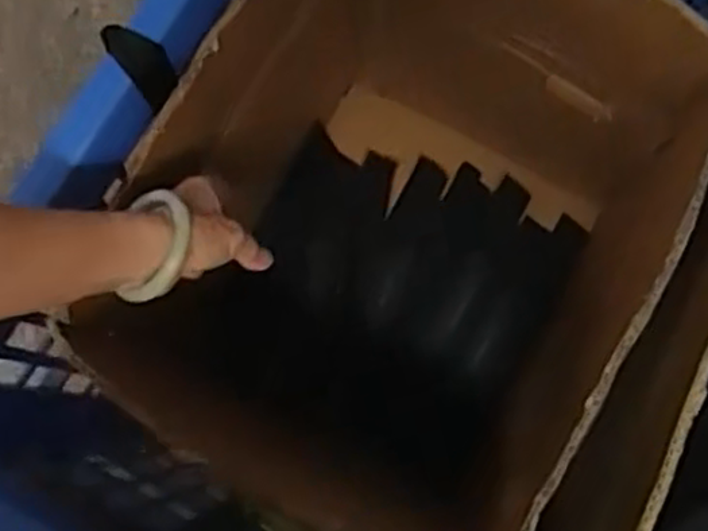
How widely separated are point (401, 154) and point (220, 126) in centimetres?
35.9

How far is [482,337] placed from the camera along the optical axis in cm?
93.5

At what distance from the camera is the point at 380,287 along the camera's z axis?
0.977m

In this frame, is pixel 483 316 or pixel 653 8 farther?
pixel 483 316

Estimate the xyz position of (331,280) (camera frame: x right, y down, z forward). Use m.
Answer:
(-0.024, 0.016, 0.985)

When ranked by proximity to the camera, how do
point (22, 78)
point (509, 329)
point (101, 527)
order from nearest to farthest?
point (101, 527) → point (509, 329) → point (22, 78)

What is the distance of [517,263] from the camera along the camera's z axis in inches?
38.06

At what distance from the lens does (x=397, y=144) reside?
1.025 m

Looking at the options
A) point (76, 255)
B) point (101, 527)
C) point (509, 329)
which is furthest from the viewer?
point (509, 329)

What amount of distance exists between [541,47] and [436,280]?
296 millimetres

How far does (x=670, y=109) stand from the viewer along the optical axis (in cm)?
74.3

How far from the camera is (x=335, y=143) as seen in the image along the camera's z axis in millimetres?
1007

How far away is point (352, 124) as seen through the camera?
1.034 metres

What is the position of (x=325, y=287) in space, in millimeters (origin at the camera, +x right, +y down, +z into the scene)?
(-30, 23, 984)

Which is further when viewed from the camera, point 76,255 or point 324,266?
point 324,266

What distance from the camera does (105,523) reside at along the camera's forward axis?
0.675m

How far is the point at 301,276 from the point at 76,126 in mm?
462

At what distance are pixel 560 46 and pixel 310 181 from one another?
34.0cm

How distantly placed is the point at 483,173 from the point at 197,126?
436 millimetres

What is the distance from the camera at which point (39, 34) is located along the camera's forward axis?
108.9 cm

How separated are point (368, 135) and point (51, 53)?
0.397m

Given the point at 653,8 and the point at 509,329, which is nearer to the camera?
the point at 653,8

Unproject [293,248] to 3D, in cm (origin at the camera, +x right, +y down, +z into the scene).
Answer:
(-6.6, -1.9, 99.1)
